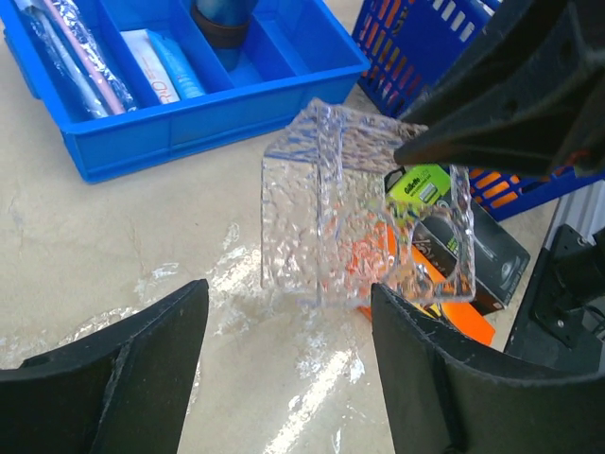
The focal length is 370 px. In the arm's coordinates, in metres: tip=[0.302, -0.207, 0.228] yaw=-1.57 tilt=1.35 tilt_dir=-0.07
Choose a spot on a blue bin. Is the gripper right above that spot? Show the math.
Blue bin: pixel (217, 123)
Where the gripper would land: (223, 366)
Offset right in the picture ≈ -0.037 m
Offset up in the picture ≈ 0.235 m
Picture right, in the arm's axes = (cos(yaw), sin(yaw)) = (cos(-1.57), sin(-1.57)) = (0.001, -1.000)
Picture up, in the arm's axes = (-sin(yaw), cos(yaw)) = (1.000, 0.001)
Move = offset right × picture right + offset up × picture up = -0.037 × (0.001, -1.000) + 0.235 × (1.000, 0.001) = (0.235, 0.037) m
Goal = tip + move = (0.302, -0.207) + (0.235, 0.037) = (0.537, -0.170) m
Length of the move = √(0.235² + 0.037²) = 0.238 m
Lined up (within 0.02 m)? 0.238 ≥ 0.02, so no
